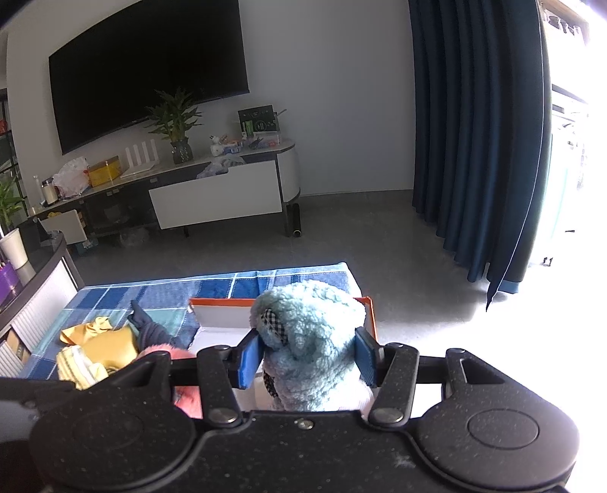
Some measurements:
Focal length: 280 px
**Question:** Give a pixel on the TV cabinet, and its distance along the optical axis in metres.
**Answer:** (212, 193), 1.137 m

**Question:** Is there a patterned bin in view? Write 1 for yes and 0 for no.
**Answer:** 0

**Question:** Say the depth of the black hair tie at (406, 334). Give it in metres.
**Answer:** no black hair tie in this image

